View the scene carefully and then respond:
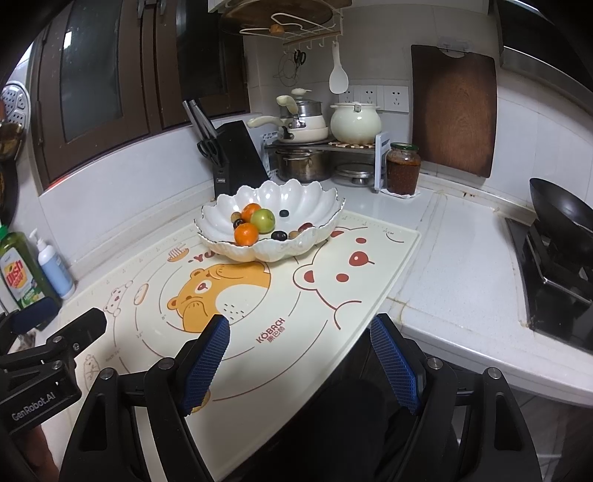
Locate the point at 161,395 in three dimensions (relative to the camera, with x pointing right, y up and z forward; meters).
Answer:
(-0.045, -0.046, 0.054)

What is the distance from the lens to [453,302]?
27.5cm

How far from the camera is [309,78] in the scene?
686 mm

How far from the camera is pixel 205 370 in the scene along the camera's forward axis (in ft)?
0.26

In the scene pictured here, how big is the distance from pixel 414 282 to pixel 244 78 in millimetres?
878

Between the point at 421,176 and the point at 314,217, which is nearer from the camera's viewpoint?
the point at 314,217

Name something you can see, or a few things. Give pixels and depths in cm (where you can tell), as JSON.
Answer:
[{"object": "bowl", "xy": [308, 200], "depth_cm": 51.2}, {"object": "black wok", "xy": [563, 218]}, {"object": "oranges", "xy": [245, 235], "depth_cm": 40.2}]

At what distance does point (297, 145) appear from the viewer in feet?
2.15

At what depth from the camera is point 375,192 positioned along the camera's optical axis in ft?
2.07

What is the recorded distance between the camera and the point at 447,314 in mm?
260

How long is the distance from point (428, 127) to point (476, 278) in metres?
0.49

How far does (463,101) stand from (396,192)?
37.1 centimetres

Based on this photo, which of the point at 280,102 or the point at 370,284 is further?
the point at 280,102

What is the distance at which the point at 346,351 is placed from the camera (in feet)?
0.79

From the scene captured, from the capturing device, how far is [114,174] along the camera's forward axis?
0.42 metres

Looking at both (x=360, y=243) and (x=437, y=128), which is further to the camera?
(x=437, y=128)

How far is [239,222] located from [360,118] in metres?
0.45

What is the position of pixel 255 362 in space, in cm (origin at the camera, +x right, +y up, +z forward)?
(-5.0, -12.2, 23.7)
